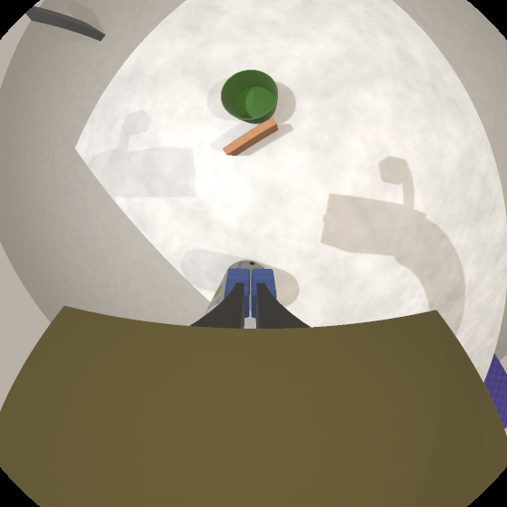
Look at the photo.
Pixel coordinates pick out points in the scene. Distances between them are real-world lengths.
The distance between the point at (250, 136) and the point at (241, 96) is 7.9 cm.
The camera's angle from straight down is 27 deg.
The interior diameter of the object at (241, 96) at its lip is 6.0 cm.
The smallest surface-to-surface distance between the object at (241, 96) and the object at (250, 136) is 0.6 cm.
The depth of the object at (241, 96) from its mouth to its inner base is 4.6 cm.
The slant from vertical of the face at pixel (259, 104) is 90 deg.
